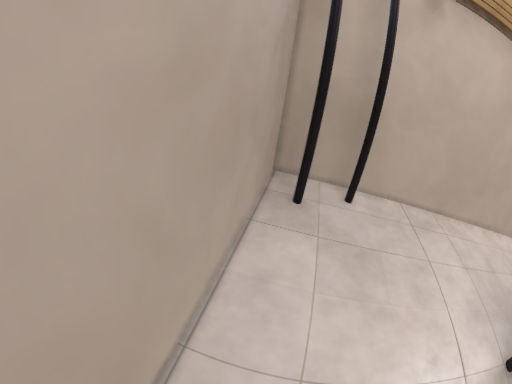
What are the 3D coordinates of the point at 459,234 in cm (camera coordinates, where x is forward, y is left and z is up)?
(103.4, -138.2, -28.9)

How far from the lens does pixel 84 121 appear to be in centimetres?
13.6

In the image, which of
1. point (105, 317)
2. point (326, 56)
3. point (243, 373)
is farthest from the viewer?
point (326, 56)

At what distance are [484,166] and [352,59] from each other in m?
1.235

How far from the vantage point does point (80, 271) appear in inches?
6.17

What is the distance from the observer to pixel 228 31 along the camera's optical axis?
0.324m

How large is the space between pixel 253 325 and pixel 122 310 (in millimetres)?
403

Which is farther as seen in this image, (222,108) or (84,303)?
(222,108)

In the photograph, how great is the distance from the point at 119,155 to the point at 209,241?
15.11 inches

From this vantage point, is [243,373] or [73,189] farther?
[243,373]

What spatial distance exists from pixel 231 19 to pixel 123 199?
0.353 m

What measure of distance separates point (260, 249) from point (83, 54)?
0.775 metres

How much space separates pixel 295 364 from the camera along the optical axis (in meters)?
0.433

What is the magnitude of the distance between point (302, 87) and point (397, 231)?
96.3 cm

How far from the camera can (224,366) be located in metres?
0.413

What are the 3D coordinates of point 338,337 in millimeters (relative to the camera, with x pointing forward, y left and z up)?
(505, -235, -414)

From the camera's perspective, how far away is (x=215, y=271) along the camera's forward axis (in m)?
0.659

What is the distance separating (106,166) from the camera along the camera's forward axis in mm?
175

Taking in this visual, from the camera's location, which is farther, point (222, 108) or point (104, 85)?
point (222, 108)

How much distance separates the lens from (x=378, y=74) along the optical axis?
100.3cm

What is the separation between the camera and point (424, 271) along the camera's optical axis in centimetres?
74.7

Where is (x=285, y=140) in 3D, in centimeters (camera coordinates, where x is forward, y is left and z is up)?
(134.0, -18.3, 31.9)

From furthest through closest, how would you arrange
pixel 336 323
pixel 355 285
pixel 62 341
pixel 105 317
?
pixel 355 285
pixel 336 323
pixel 105 317
pixel 62 341
